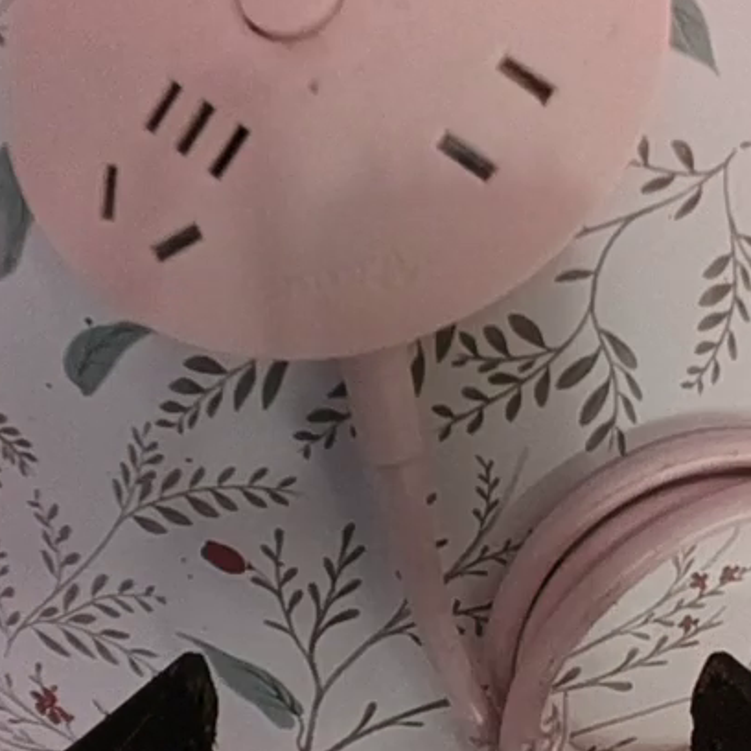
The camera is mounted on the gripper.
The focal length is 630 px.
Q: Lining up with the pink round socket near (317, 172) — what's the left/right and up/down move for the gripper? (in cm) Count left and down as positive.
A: +1.7, -7.8
